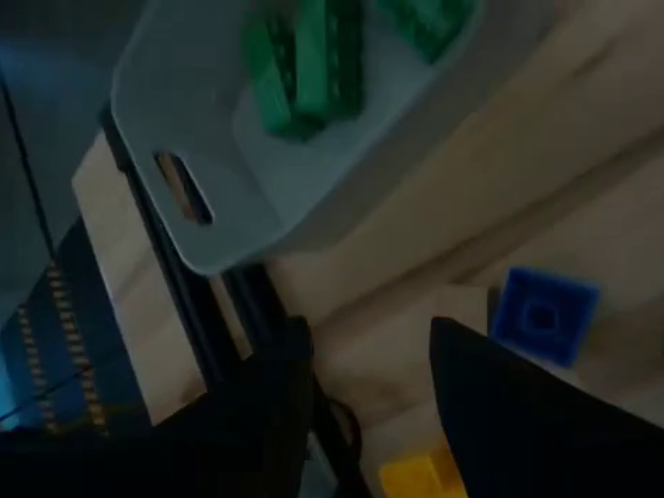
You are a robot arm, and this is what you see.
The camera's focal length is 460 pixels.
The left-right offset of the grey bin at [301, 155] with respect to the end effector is 3.0cm left.
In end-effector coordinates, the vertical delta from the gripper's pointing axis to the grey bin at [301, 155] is 1.9cm up.
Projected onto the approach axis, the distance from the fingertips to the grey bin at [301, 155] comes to 18.4cm.
